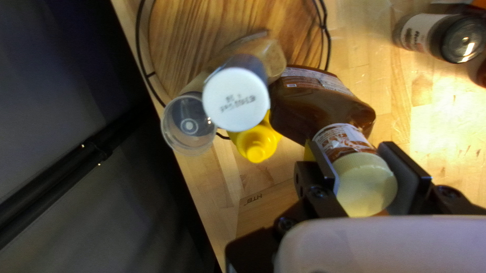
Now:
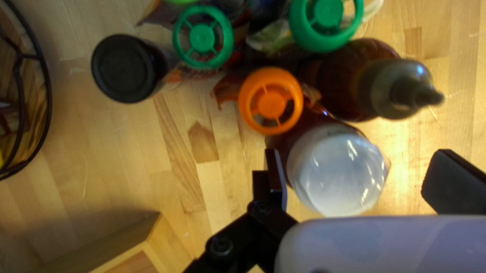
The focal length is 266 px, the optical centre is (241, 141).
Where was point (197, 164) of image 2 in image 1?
[413, 107]
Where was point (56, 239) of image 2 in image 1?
[288, 167]
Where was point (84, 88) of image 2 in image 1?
[338, 51]
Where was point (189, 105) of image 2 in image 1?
[419, 60]
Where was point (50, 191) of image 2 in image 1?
hidden
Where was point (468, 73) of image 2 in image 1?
out of view
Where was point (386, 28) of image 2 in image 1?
out of view
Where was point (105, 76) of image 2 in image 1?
[451, 46]
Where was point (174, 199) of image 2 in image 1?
[387, 135]
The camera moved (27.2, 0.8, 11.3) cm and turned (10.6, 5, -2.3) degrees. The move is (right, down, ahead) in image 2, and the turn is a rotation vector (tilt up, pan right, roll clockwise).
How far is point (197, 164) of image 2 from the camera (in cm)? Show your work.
Match in image 1: (413, 107)
Lens distortion: small
Without the rotation = (413, 107) rotated by (-10.6, -5, 2.3) degrees = (381, 163)
Shift in x = 381 - 197 = 184 px
Pixels from centre = 381 - 241 = 140 px
Depth = (focal length × move right - pixels from centre × move ahead) / shift = (266 × 27.2 - 140 × 11.3) / 184 = (7235.2 - 1582) / 184 = 5653.2 / 184 = 30.7 cm
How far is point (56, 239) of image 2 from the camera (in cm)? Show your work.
Match in image 1: (288, 167)
Lens distortion: small
Without the rotation = (288, 167) rotated by (-10.6, -5, 2.3) degrees = (263, 219)
Shift in x = 263 - 56 = 207 px
Pixels from centre = 263 - 241 = 22 px
Depth = (focal length × move right - pixels from centre × move ahead) / shift = (266 × 27.2 - 22 × 11.3) / 207 = (7235.2 - 248.6) / 207 = 6986.6 / 207 = 33.8 cm
